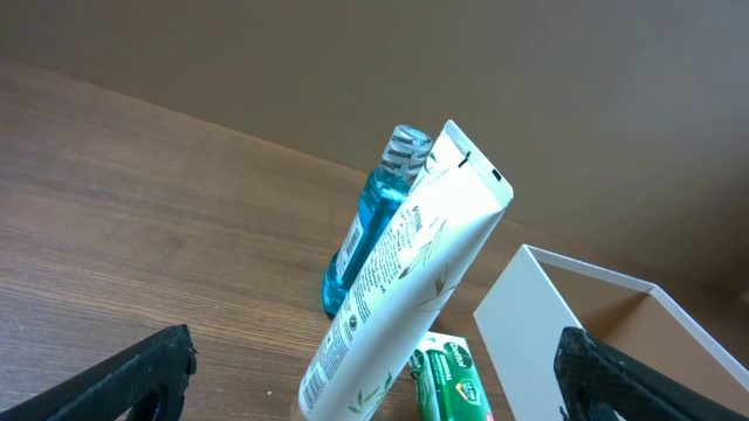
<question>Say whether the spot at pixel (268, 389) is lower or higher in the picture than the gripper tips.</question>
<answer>The spot at pixel (268, 389) is lower in the picture.</answer>
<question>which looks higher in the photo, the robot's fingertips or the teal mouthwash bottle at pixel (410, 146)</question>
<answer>The teal mouthwash bottle at pixel (410, 146) is higher in the photo.</answer>
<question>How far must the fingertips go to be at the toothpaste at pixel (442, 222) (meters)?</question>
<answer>That's about 0.068 m.</answer>
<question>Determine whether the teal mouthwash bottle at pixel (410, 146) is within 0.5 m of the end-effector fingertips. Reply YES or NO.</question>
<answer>YES.</answer>
